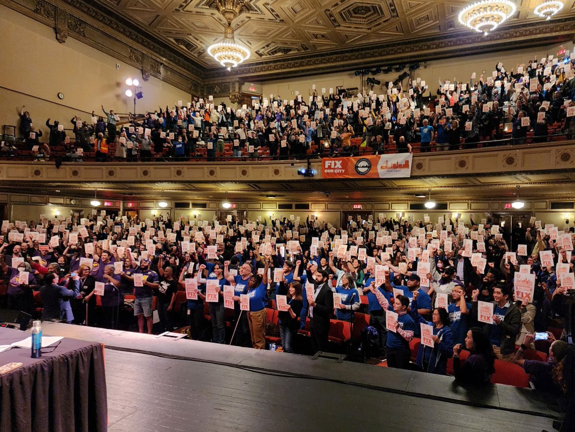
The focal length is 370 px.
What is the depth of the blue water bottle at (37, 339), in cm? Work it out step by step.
Opposite edges: (36, 319), (36, 358)
Physical size: about 28.7 cm
Size in pixels = 358 - 319 = 39 px
Distance from the camera = focal length * physical size / size in pixels = 370 * 28.7 / 39 = 272.3 cm
